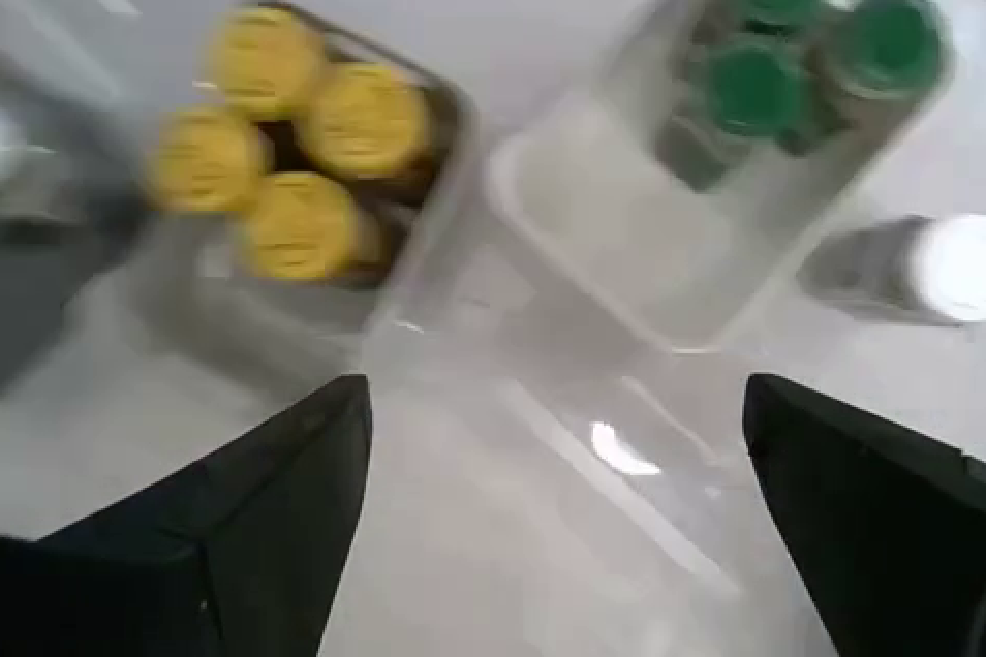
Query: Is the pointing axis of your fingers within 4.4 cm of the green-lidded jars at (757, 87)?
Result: No.
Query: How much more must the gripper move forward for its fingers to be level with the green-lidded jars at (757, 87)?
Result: Around 19.2 cm.
